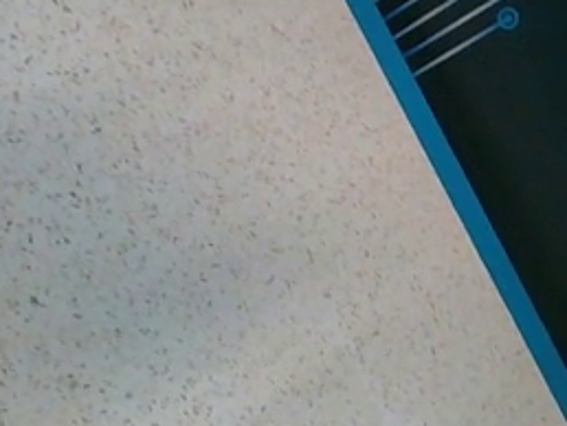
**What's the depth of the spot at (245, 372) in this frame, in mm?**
435 mm.

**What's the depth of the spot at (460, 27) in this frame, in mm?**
708 mm.

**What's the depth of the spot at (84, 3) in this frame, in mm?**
458 mm.

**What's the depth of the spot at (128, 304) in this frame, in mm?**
398 mm.

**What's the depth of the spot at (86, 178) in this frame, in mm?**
410 mm.

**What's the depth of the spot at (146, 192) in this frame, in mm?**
436 mm.

